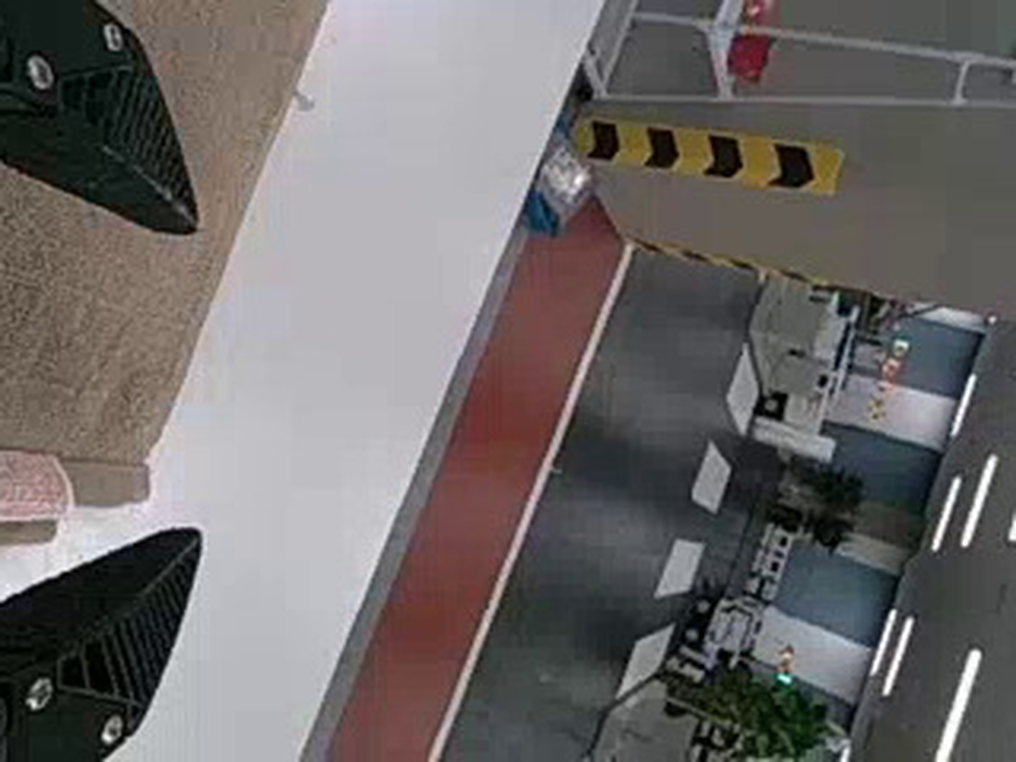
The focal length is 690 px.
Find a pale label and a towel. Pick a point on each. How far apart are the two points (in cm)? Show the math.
Pale label: at (26, 487), depth ≈ 20.8 cm
Towel: at (65, 300), depth ≈ 21.6 cm
Offset in the image plane ≈ 5.8 cm
Depth offset = 21.6 − 20.8 = 0.8 cm
Distance = √(offset in the image plane² + depth offset²) = √(5.8² + 0.8²) = 5.9 cm
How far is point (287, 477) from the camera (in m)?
0.343
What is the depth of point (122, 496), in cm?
25.0
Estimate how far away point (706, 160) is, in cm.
200.5
